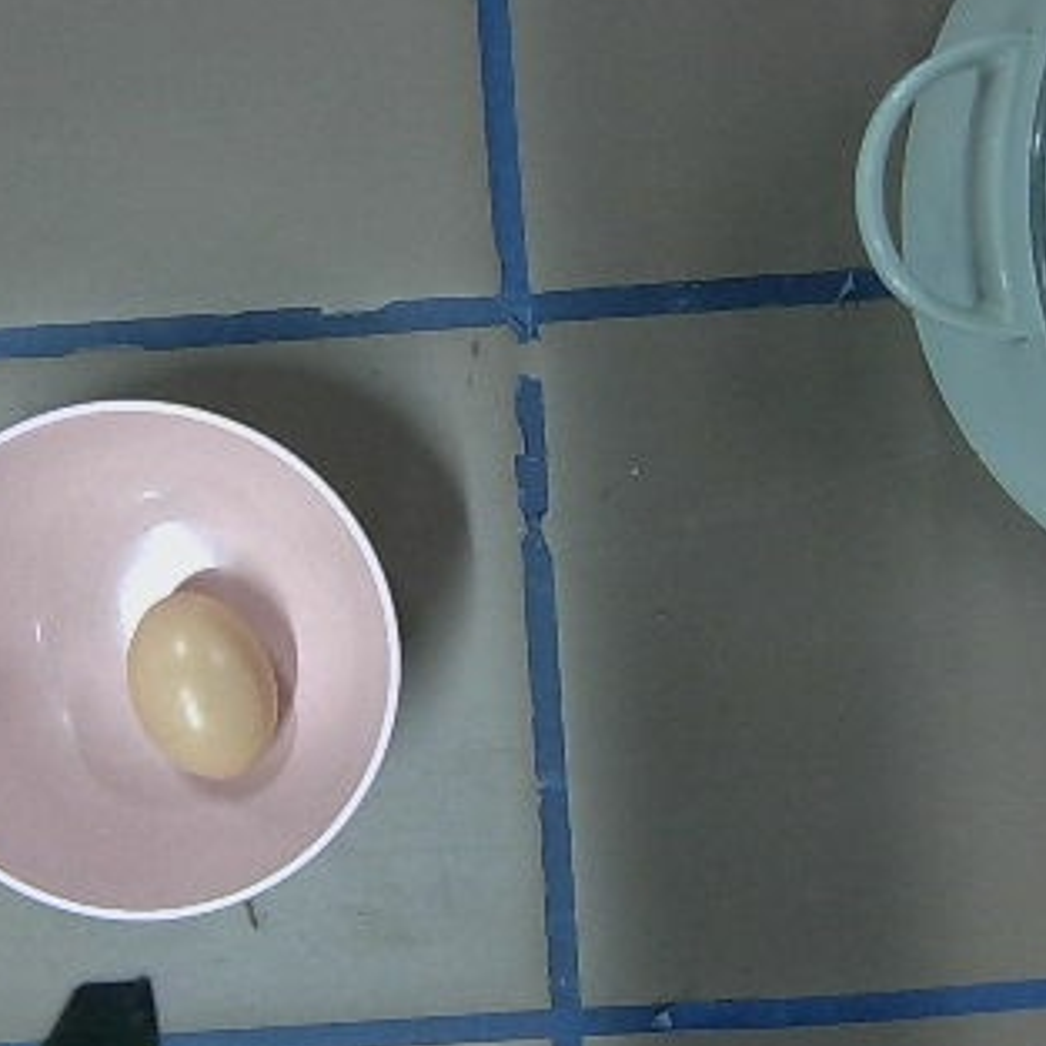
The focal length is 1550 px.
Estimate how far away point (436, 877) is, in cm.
51.1
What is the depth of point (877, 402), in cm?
49.2
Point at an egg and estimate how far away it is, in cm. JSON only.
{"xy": [198, 683], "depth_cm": 46.8}
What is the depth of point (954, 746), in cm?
50.3
